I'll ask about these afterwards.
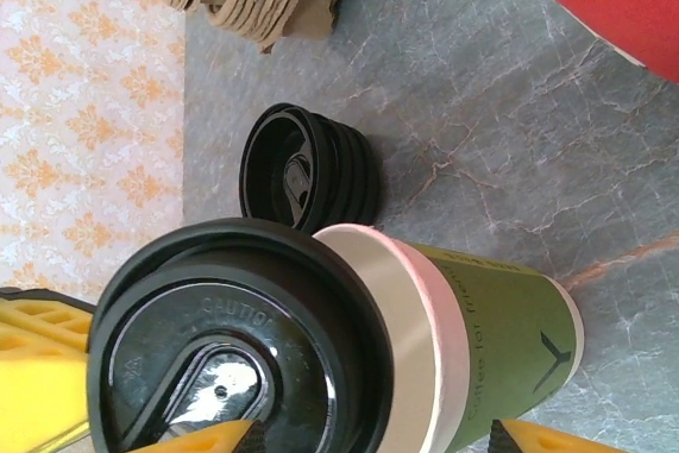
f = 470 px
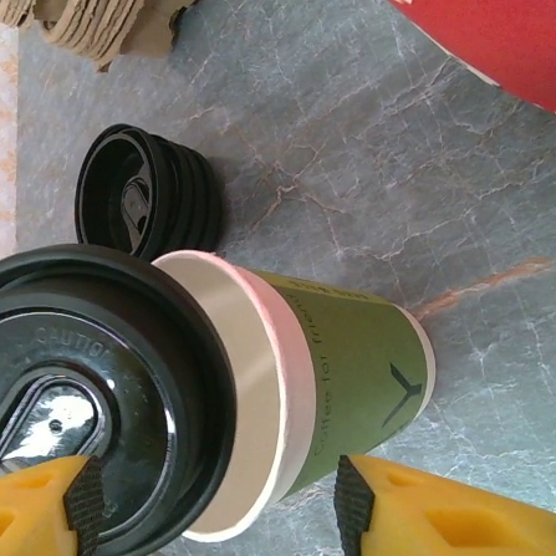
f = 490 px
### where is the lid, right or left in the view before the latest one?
left

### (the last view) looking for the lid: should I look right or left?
left

